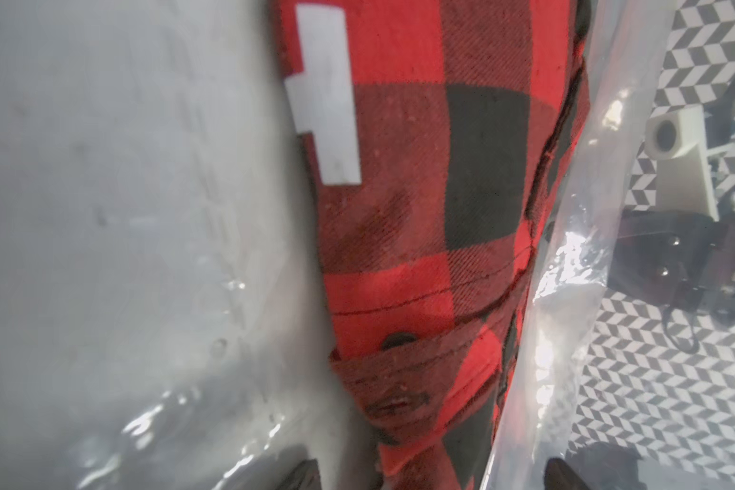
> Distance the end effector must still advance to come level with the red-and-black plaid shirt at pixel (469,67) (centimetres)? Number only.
2.2
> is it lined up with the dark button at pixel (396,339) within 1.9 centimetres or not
No.
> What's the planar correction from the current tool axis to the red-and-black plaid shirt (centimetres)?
right: 1.6 / up: 9.4
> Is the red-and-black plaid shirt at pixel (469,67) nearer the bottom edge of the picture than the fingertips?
No.
